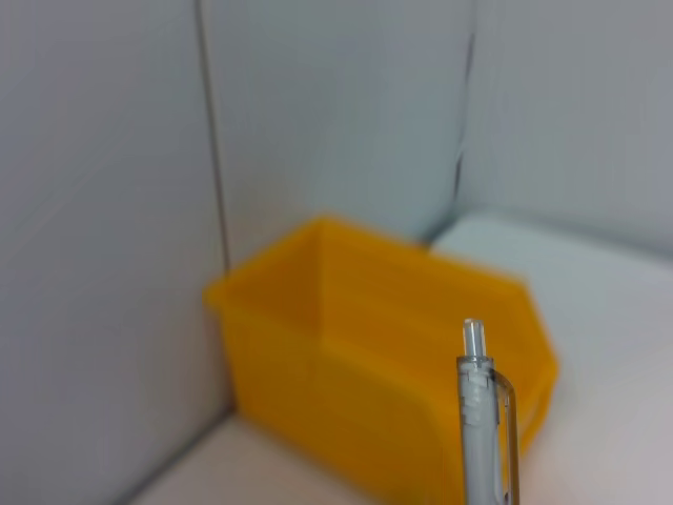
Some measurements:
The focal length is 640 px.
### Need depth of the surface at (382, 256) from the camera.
About 496 millimeters.

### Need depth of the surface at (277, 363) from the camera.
About 433 millimeters.

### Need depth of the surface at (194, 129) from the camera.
About 409 millimeters.

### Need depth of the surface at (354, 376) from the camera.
About 383 millimeters.

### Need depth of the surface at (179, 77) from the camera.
About 388 millimeters.

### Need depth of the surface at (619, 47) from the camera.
About 641 millimeters.

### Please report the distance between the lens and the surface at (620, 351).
About 560 millimeters.

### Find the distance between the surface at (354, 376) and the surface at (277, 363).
About 72 millimeters.

